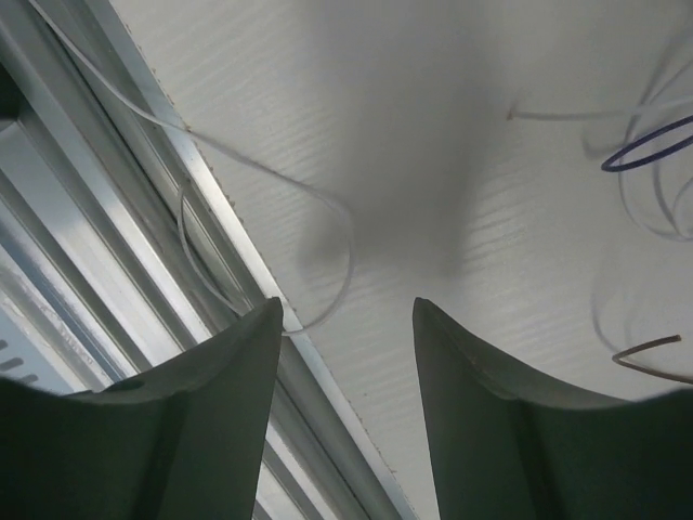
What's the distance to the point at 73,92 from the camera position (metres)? 0.153
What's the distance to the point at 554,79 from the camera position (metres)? 0.135
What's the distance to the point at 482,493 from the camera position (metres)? 0.077
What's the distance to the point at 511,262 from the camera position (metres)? 0.163
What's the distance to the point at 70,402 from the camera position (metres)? 0.041
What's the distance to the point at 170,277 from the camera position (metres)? 0.182
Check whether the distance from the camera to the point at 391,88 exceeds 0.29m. No.
